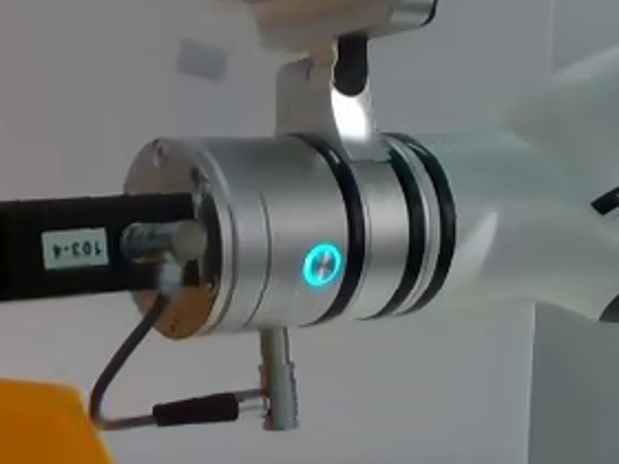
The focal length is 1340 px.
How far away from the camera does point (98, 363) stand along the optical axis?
2.739 feet

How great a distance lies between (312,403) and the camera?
2.670 ft

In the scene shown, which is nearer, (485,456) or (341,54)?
(341,54)

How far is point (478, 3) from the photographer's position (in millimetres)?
778

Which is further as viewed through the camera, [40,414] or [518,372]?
[518,372]

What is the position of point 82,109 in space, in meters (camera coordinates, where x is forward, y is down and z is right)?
(0.822, -0.074, -0.137)

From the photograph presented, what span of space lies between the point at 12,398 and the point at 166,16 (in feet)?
1.20

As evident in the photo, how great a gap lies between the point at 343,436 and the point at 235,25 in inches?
10.00

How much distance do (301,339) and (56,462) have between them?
0.33 meters

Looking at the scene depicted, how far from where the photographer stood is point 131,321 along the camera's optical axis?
2.721 ft

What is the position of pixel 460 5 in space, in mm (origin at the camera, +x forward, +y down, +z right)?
(779, -128, 86)

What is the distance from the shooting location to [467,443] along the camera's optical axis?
800 millimetres

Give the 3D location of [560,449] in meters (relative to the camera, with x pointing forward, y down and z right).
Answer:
(2.675, 0.435, 0.501)

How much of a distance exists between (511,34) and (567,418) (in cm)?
198.9

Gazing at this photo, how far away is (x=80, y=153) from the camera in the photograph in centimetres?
82.5

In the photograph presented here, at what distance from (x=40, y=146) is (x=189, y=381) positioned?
0.17m

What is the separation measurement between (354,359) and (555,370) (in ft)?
6.31

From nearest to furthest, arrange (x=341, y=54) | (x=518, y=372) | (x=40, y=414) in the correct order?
(x=341, y=54) → (x=40, y=414) → (x=518, y=372)

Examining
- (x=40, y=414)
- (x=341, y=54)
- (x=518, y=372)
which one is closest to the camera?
(x=341, y=54)

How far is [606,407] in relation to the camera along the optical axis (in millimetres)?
2644

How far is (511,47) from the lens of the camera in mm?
777

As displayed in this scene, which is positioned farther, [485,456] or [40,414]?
[485,456]

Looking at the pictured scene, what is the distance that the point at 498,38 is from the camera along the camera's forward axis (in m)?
0.78
